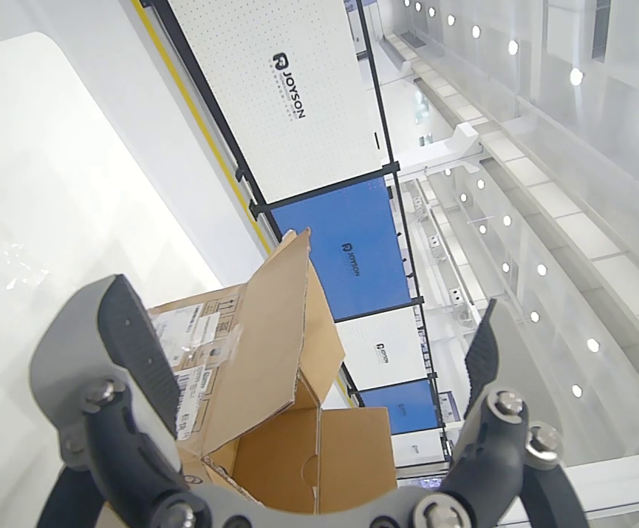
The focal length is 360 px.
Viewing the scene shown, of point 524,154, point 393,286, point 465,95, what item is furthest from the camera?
point 465,95

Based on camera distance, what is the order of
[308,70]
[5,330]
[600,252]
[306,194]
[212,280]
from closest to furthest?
1. [5,330]
2. [212,280]
3. [308,70]
4. [306,194]
5. [600,252]

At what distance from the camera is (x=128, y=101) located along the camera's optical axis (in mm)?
1611

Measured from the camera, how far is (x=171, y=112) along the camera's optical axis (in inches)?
77.43

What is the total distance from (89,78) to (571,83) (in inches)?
250.15

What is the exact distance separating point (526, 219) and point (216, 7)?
238.21 inches

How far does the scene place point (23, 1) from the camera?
3.787 ft

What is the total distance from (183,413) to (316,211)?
2.579 m

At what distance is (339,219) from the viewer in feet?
9.441

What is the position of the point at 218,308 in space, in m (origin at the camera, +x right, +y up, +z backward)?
(-0.125, -0.055, -0.433)

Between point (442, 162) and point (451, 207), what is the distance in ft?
4.535

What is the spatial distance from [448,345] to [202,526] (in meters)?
6.862

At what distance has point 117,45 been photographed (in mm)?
1634

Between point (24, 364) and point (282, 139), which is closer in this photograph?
point (24, 364)

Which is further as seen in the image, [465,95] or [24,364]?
[465,95]

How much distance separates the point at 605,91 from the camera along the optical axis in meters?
4.734

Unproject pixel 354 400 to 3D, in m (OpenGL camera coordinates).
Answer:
(0.440, -1.709, -4.331)

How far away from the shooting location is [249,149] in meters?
2.527

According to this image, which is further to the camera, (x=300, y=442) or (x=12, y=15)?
(x=12, y=15)

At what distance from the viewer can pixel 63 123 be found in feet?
1.424

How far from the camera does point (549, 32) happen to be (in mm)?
5249

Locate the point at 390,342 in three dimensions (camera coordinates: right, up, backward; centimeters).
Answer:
(77.2, -85.5, -380.4)

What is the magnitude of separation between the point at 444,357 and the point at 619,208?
3445 millimetres
